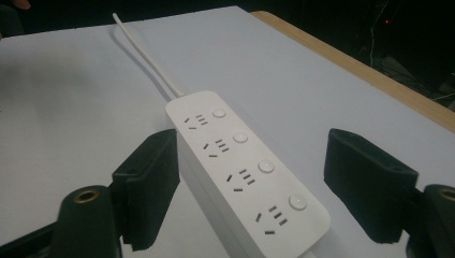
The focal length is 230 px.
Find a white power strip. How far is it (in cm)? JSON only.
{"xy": [275, 217], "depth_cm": 18.3}
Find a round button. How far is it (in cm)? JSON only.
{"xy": [297, 200], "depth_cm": 19.3}
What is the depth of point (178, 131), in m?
0.243
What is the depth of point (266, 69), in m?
0.400
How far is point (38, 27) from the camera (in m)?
0.461
